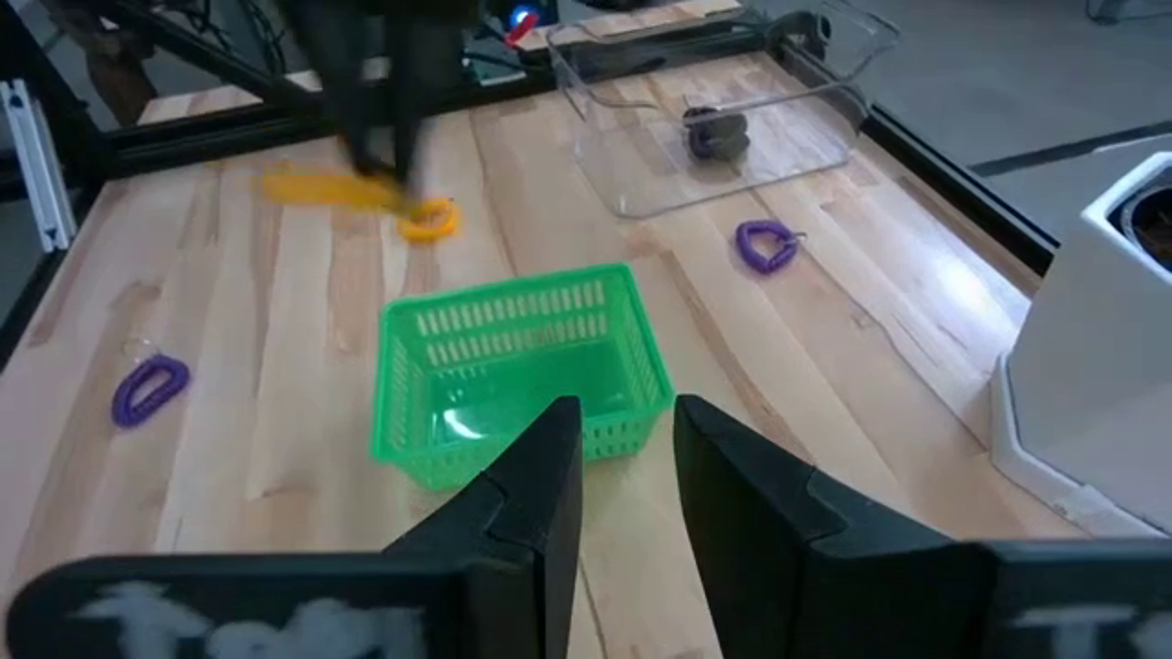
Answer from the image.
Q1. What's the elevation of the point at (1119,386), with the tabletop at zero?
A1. Its height is 3.6 in.

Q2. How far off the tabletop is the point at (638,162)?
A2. Its height is 2.0 in.

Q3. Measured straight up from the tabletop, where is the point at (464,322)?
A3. It's 1.4 in up.

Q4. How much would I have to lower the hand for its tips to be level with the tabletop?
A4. The drop is 8.2 in.

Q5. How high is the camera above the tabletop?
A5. It's 11.9 in up.

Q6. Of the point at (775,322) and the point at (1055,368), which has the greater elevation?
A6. It's the point at (1055,368).

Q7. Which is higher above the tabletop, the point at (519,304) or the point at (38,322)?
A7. The point at (519,304) is higher.

